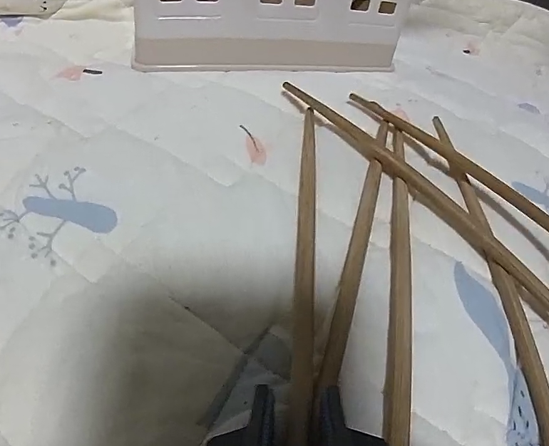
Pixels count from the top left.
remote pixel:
no remote in view
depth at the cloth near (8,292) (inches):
5.6
